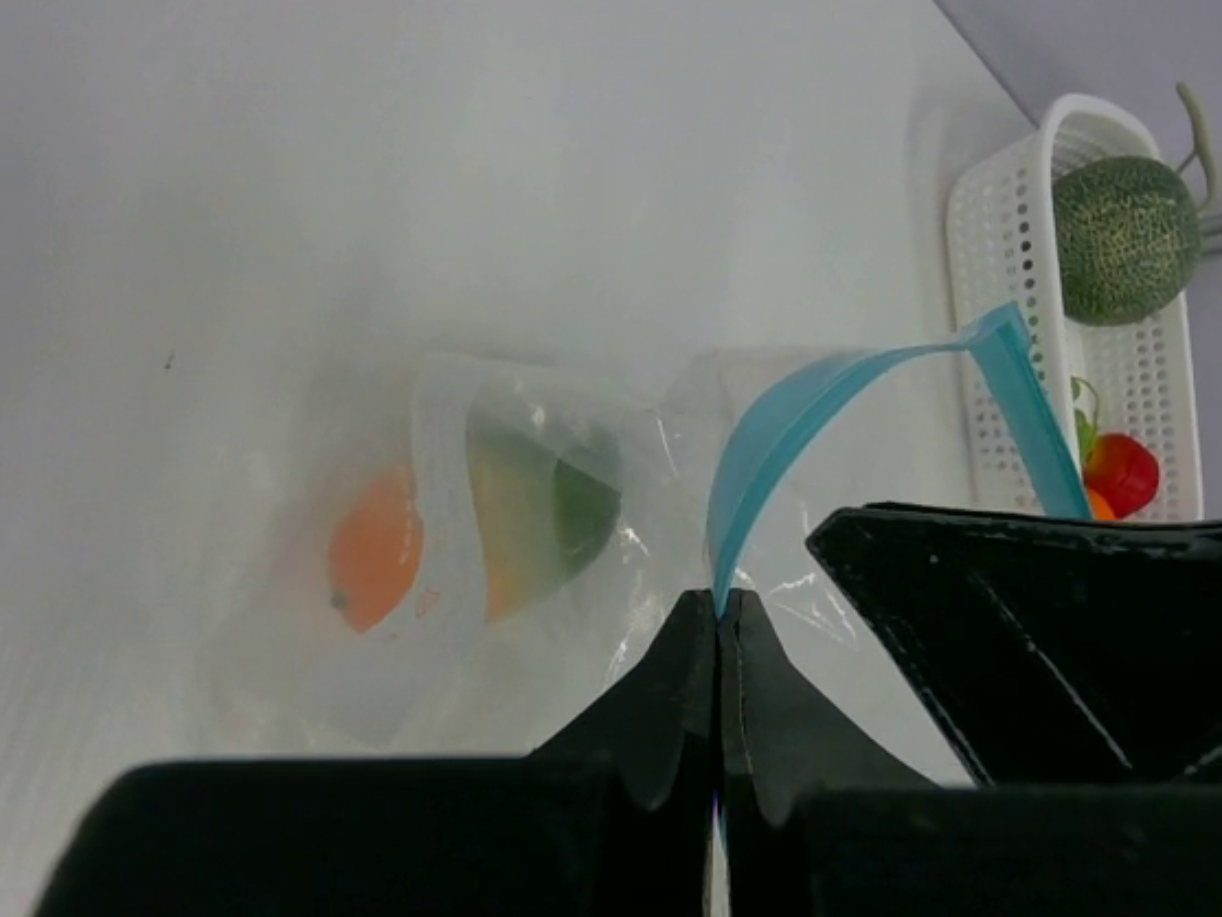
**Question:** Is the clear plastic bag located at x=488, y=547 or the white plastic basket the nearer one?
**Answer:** The clear plastic bag.

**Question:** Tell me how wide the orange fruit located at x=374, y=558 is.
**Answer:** 3 centimetres.

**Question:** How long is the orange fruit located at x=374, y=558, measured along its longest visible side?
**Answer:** 5 centimetres.

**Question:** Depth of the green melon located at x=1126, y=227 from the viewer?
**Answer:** 58 centimetres.

